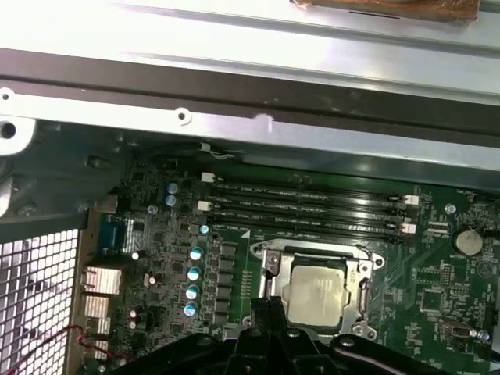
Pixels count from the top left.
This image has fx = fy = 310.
would the coin battery at pixel column 467, row 240 be more than 4 centimetres across
Reply YES or NO.
NO
How far from the camera would you say the coin battery at pixel column 467, row 240 is? I need it in centimetres.
Approximately 23.2 centimetres.
